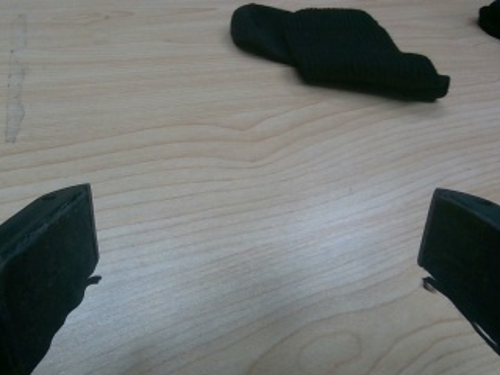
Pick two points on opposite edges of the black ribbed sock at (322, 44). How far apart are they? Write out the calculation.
Actual size ≈ 13.5 cm
Edge pixels: (231, 31), (431, 61)
Apparent size = √((431 − 231)² + (61 − 31)²) = 202 px
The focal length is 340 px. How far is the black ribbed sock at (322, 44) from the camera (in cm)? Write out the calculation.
Depth = focal length × actual size / apparent size = 340 × 13.5 / 202 = 22.7 cm
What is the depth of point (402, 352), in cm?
12.0
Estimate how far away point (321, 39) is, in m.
0.24
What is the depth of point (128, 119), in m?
0.19
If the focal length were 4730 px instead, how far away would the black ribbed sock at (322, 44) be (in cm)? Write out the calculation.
Depth = focal length × actual size / apparent size = 4730 × 13.5 / 202 = 316.1 cm
